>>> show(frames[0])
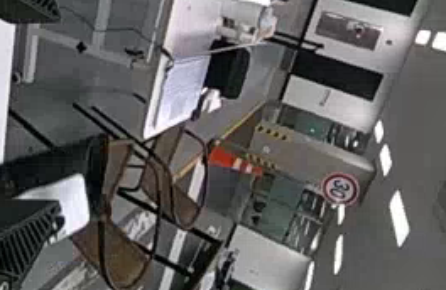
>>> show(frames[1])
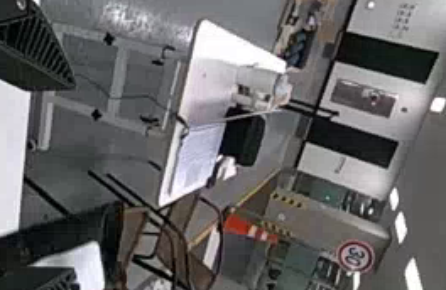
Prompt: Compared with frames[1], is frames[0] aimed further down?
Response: yes

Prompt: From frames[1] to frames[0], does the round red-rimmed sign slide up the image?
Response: yes

